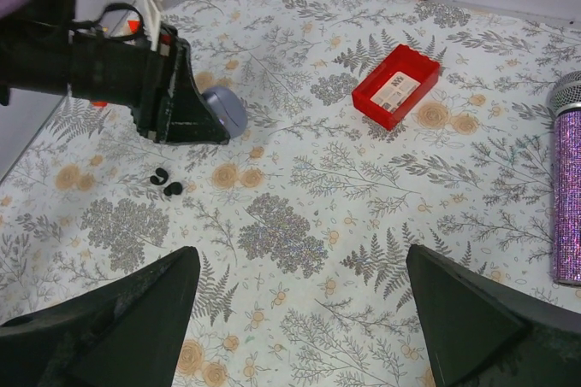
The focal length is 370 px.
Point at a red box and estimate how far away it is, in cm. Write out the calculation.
Pixel: (406, 61)
Edges: (367, 116), (424, 56)
Span in pixels = sqrt((424 - 367)^2 + (116 - 56)^2) = 83 px
Physical span: about 10.7 cm
Depth = focal length * physical span / span in pixels = 370 * 10.7 / 83 = 47.7 cm
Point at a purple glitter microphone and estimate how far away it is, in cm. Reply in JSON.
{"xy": [577, 94], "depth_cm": 39.3}
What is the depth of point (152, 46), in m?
0.317
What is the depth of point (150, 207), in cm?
53.0
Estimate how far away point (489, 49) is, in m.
0.488
